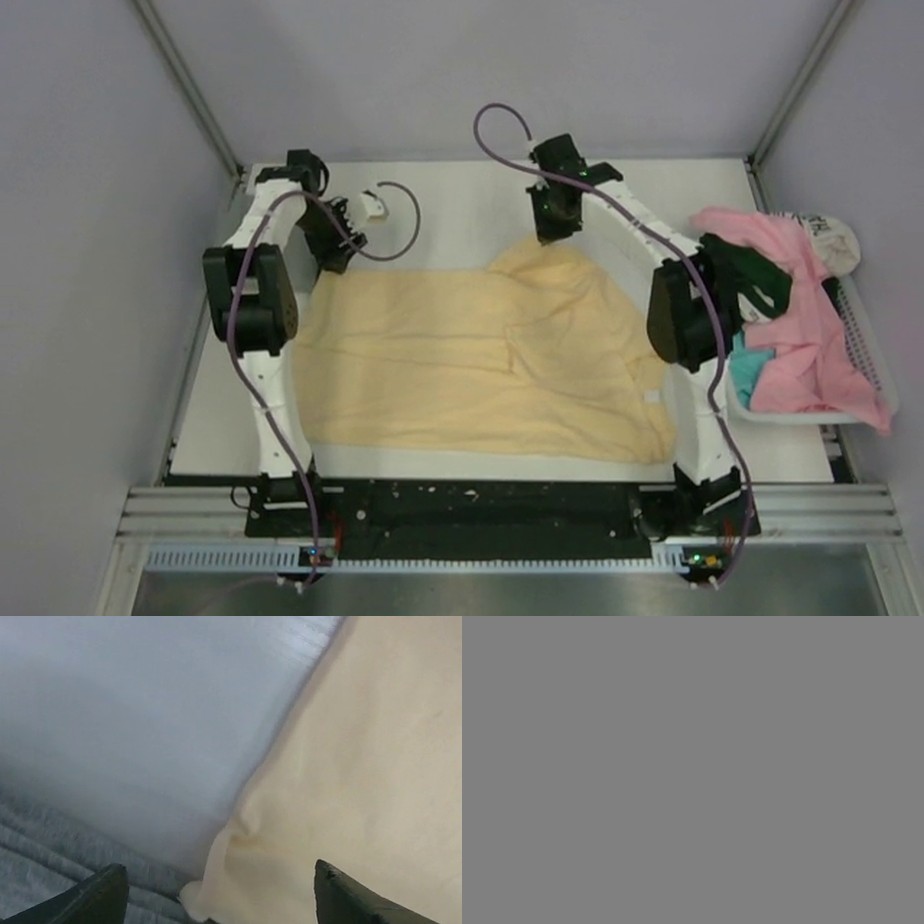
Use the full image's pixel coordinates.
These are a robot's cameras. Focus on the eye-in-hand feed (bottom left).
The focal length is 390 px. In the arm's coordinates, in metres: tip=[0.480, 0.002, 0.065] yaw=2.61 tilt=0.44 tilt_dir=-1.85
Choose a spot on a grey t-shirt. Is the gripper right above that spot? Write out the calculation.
Grey t-shirt: pixel (20, 862)
Going straight down, the gripper lands at: (228, 832)
Gap right in the picture ≈ -0.082 m
Gap up in the picture ≈ -0.001 m
Picture right, in the arm's axes = (cos(yaw), sin(yaw)) = (cos(2.61), sin(2.61)) = (-0.862, 0.507)
Picture up, in the arm's axes = (-sin(yaw), cos(yaw)) = (-0.507, -0.862)
Move = gap right × picture right + gap up × picture up = -0.082 × (-0.862, 0.507) + (-0.001) × (-0.507, -0.862) = (0.071, -0.041) m
Target = tip + move = (0.480, 0.002) + (0.071, -0.041) = (0.551, -0.039) m
Length of the move = √(0.071² + (-0.041)²) = 0.082 m
Lined up (within 0.02 m)? 0.082 ≥ 0.02, so no
